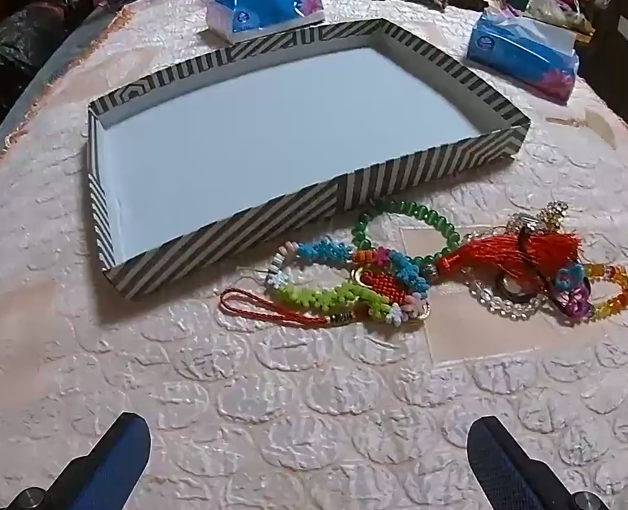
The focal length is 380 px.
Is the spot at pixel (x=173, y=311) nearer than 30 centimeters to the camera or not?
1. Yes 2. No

1

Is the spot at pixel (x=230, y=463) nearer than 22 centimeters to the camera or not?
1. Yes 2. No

1

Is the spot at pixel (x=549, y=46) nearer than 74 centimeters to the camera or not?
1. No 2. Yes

2

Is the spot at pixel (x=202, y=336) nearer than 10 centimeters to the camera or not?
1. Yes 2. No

2

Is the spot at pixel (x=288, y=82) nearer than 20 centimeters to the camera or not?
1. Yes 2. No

2

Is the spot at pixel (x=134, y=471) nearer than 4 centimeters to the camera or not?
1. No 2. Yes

1

